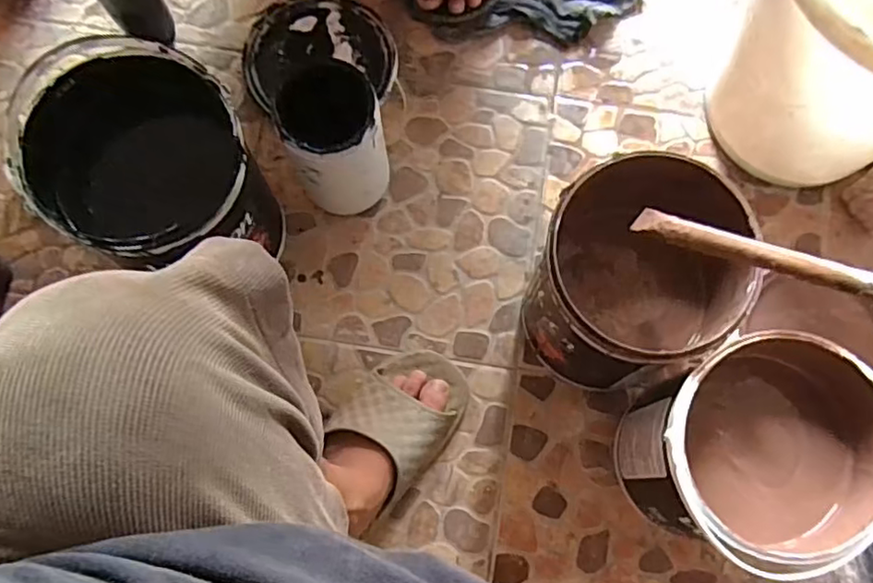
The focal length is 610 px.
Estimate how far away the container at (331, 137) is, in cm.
63.3
